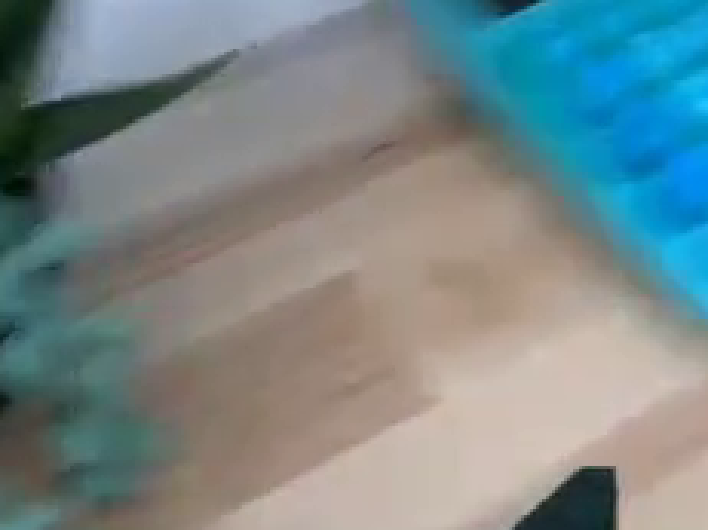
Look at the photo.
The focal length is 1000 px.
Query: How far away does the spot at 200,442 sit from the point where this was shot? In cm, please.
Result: 23.7 cm.
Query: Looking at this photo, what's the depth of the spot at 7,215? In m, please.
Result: 0.198 m.
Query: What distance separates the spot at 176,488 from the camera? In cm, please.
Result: 23.0 cm.
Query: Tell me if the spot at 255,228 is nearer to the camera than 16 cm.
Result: No.
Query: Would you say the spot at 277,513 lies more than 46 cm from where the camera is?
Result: No.
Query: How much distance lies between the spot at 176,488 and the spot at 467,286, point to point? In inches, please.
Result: 3.3 in.
